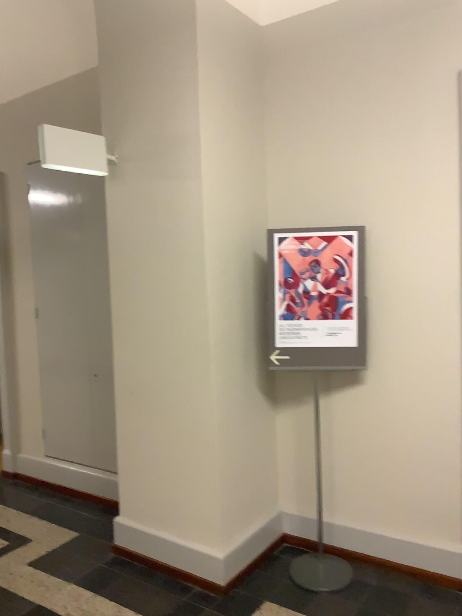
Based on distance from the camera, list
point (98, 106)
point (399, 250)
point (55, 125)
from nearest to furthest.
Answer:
point (399, 250)
point (98, 106)
point (55, 125)

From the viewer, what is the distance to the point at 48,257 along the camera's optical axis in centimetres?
397

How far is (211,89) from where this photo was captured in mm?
2525

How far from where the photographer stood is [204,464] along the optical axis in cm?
262

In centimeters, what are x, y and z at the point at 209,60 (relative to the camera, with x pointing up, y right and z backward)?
(118, -10, -251)

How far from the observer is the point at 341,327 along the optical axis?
2645 mm

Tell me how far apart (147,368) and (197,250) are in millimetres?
741

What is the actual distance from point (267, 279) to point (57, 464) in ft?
7.92

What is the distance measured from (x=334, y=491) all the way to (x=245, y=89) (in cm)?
229

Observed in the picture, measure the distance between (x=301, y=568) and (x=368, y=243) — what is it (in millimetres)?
1759

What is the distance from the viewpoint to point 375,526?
2771mm

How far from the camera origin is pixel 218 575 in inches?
101

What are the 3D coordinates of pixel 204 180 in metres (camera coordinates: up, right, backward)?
(0.59, -0.12, -2.51)

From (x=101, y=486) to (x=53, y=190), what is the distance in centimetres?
222

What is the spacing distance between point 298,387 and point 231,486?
69 cm

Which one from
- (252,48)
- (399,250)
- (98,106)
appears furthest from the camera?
(98,106)

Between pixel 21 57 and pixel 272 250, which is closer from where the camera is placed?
pixel 272 250

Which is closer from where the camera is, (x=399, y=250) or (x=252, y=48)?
(x=399, y=250)

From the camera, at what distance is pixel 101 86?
327 centimetres

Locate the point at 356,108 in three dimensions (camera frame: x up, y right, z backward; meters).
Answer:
(1.01, 0.66, -2.70)

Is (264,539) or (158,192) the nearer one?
(158,192)

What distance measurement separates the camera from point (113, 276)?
297 cm

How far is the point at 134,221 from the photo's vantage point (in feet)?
9.09
